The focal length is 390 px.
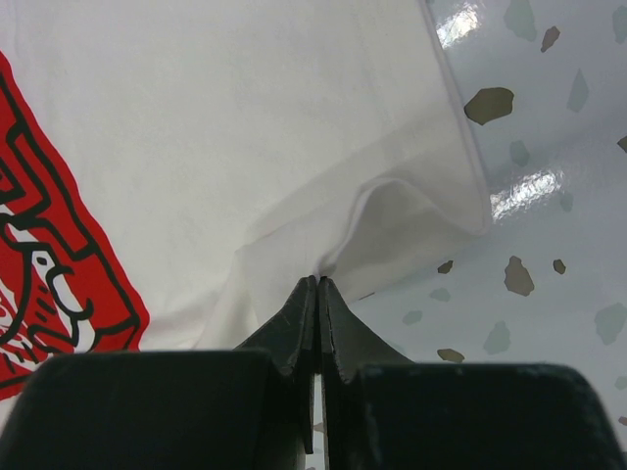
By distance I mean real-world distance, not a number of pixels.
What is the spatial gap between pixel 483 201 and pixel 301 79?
0.100 metres

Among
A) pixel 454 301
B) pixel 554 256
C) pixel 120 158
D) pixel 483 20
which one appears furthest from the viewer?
pixel 120 158

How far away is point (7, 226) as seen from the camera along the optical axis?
0.270 meters

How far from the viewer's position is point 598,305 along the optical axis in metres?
0.174

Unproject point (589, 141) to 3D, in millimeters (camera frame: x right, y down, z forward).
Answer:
(108, -40, 154)

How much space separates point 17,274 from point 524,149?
344mm

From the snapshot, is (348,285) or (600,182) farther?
(348,285)

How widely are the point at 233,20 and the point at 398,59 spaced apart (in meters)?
0.079

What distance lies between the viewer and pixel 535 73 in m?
0.151

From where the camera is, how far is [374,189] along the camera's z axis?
0.600 feet

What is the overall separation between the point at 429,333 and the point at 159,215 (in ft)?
0.553

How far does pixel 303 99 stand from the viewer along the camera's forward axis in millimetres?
181

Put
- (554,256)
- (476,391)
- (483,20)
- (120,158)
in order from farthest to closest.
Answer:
(120,158) > (554,256) > (483,20) > (476,391)

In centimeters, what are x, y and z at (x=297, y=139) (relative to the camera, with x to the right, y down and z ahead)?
(-1.2, -5.0, 18.8)

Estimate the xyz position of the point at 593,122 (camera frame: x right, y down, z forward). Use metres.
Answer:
(0.108, -0.047, 0.151)

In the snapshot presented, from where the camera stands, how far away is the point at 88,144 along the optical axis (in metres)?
0.225

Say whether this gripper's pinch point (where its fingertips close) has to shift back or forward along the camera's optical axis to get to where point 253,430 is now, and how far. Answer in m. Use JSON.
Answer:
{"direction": "back", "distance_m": 0.116}

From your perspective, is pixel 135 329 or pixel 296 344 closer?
pixel 296 344

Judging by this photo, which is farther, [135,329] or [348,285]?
[135,329]

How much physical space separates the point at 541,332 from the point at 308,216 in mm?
128

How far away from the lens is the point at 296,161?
19.2 cm

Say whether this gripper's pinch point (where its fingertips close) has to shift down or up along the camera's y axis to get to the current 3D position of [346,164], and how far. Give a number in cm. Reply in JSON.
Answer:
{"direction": "up", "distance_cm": 5.4}

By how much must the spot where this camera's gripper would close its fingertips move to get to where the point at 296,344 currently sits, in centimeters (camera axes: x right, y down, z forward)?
(-0.4, 0.4, -6.6)

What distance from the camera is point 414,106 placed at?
0.168m

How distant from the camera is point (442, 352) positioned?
0.206 metres

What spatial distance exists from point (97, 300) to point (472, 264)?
24.7cm

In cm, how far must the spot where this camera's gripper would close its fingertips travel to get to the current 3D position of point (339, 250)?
4.8
